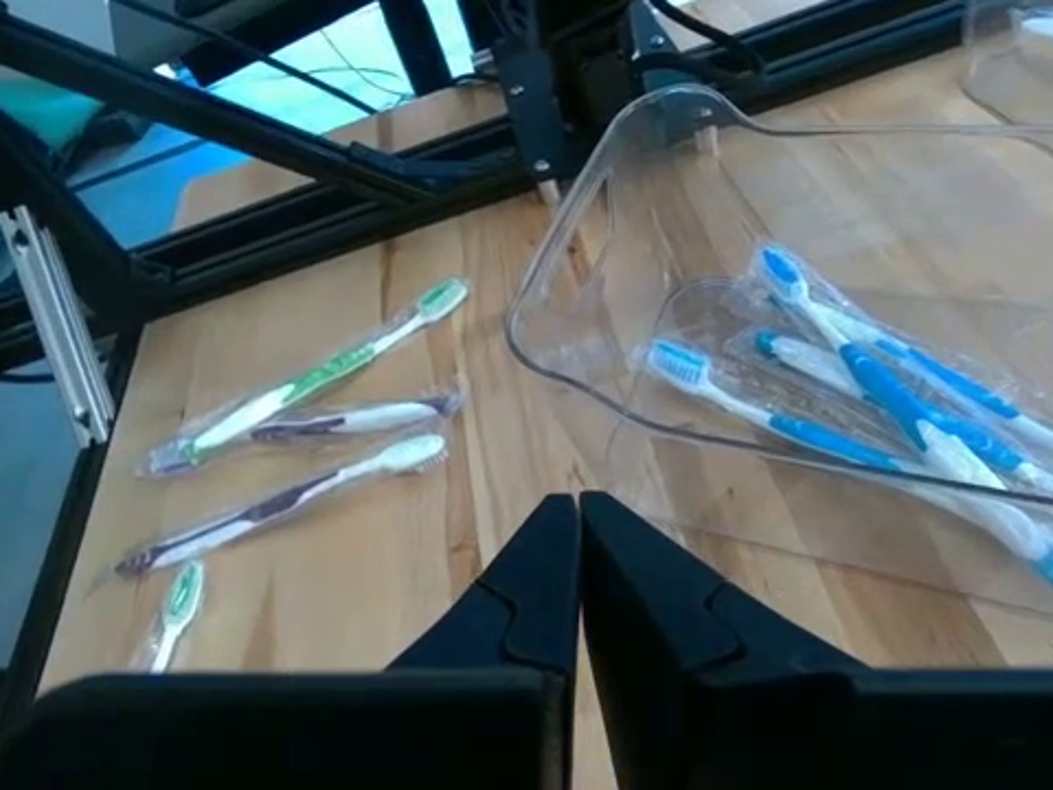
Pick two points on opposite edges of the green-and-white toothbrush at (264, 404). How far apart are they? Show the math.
Actual size ≈ 20.8 cm
Opposite edges: (153, 470), (469, 285)
Apparent size = √((469 − 153)² + (470 − 285)²) = 366 px
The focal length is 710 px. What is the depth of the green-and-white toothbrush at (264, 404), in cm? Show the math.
Depth = focal length × actual size / apparent size = 710 × 20.8 / 366 = 40.3 cm
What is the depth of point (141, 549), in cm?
36.9
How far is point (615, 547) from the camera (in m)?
0.083
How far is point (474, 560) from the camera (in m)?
0.312
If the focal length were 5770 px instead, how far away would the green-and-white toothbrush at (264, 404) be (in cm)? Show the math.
Depth = focal length × actual size / apparent size = 5770 × 20.8 / 366 = 327.9 cm
